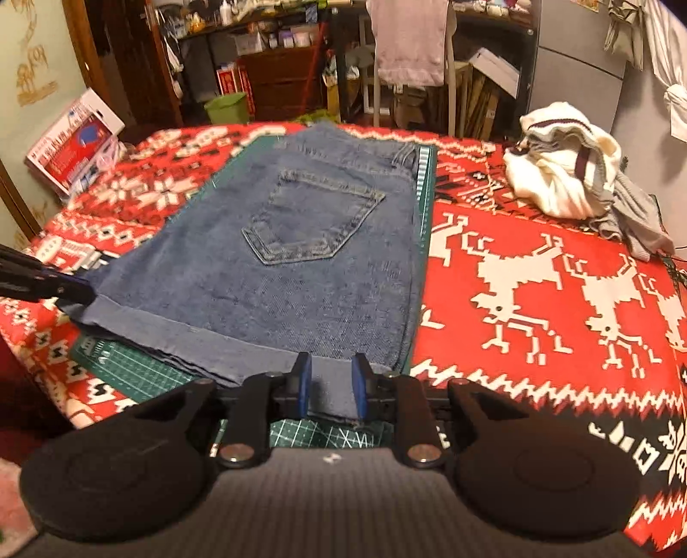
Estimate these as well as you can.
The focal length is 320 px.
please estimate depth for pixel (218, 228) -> It's about 30.7 centimetres away.
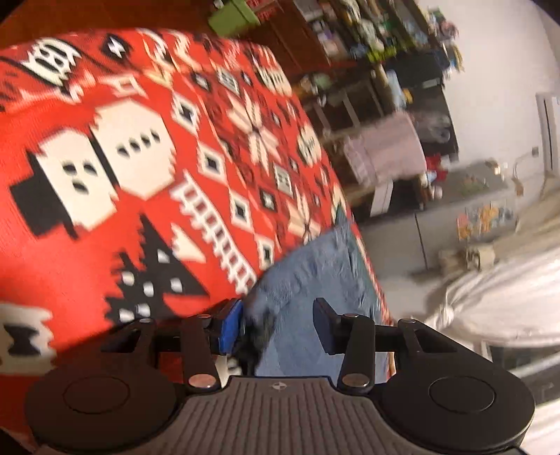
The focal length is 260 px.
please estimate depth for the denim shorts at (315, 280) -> It's about 27.9 centimetres away.
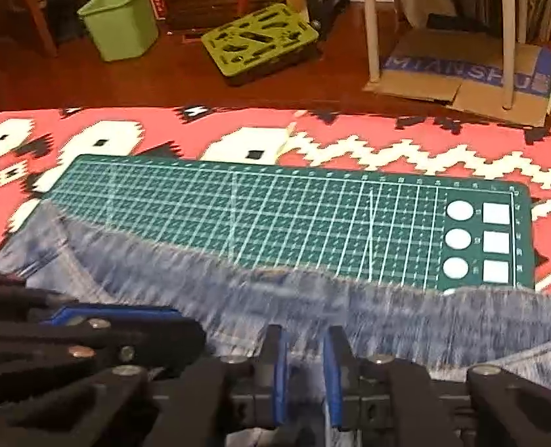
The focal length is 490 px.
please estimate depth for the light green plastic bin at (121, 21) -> It's about 155.0 centimetres away.
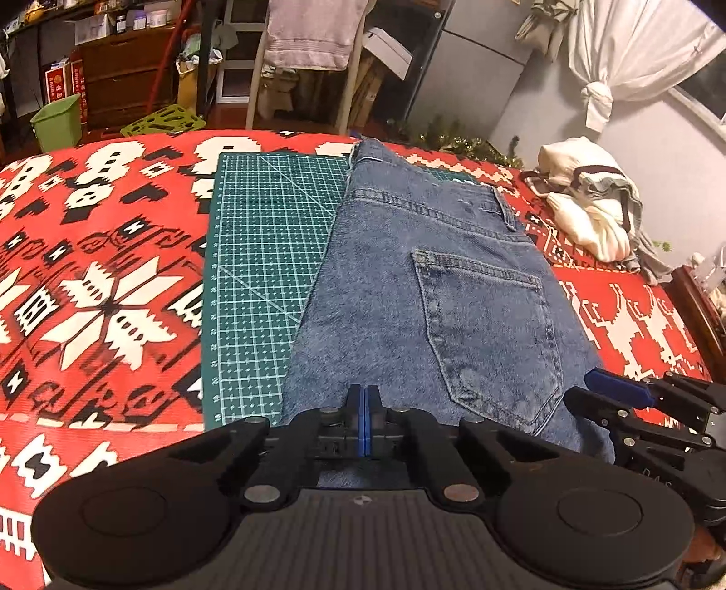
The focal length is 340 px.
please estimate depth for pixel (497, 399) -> It's about 17.8 centimetres away.
